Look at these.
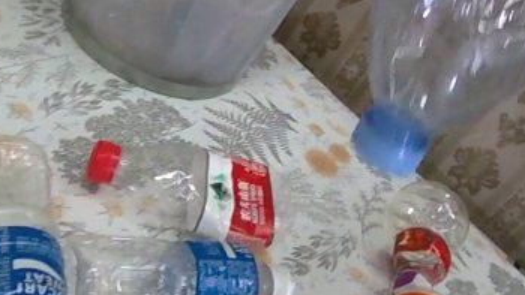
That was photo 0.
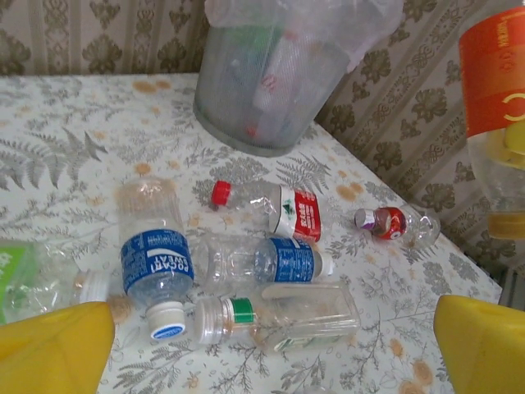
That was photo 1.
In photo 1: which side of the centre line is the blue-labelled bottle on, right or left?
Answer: left
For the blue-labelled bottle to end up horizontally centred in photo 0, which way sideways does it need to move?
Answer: right
